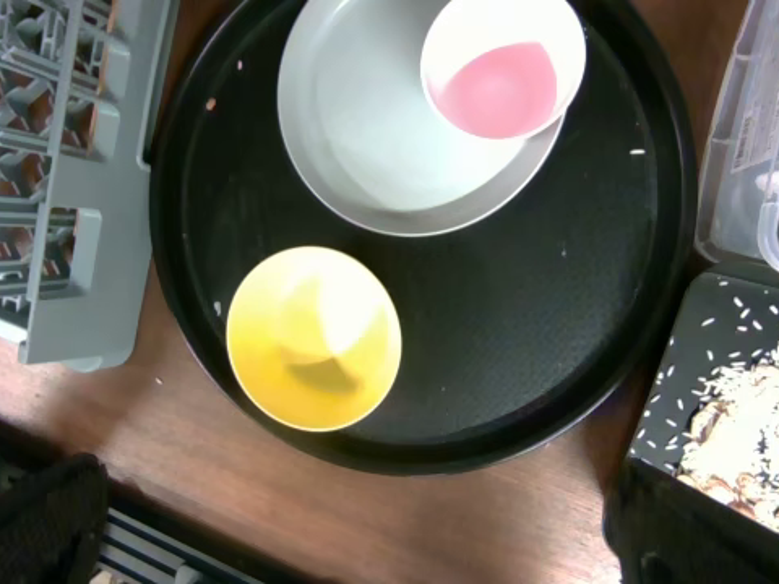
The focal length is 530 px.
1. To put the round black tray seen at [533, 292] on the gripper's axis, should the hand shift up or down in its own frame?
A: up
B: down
B
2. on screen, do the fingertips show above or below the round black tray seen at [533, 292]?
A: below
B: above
A
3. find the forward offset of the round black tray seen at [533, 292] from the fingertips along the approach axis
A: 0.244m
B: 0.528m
A
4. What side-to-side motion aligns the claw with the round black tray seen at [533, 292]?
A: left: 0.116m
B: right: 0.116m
B
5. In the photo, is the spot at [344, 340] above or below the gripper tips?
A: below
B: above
B
